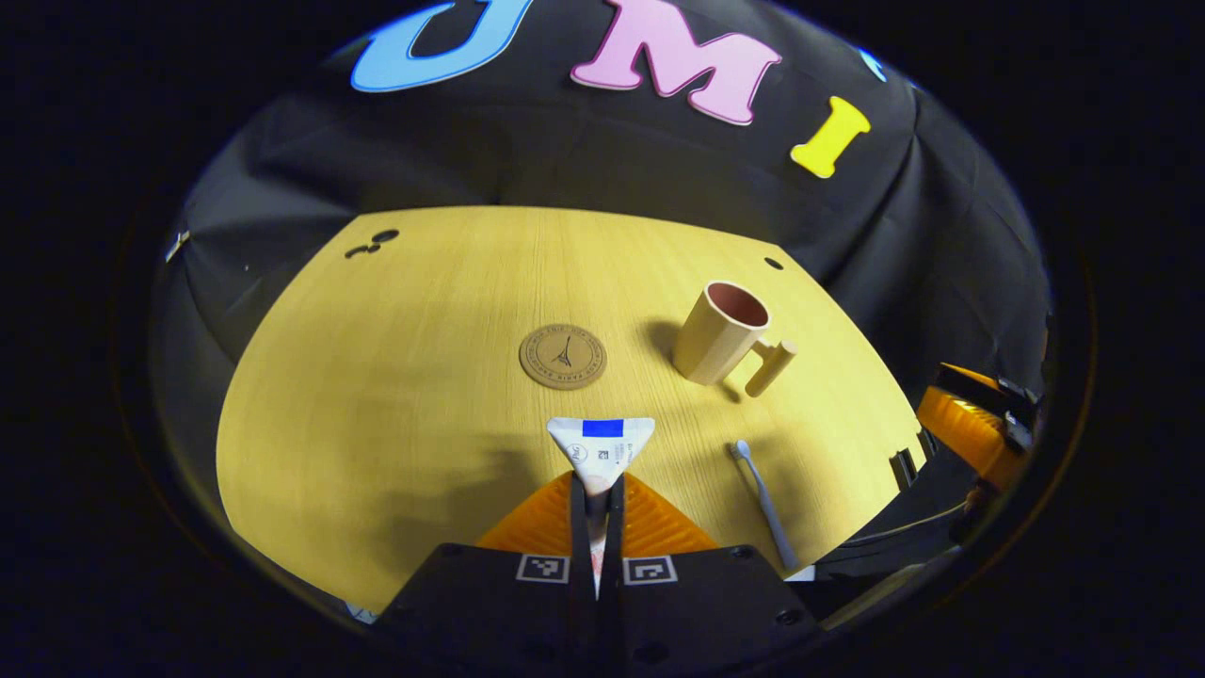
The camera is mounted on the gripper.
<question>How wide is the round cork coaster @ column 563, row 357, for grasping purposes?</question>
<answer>9.2 centimetres</answer>
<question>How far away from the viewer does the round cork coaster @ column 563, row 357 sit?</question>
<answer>31.2 centimetres</answer>
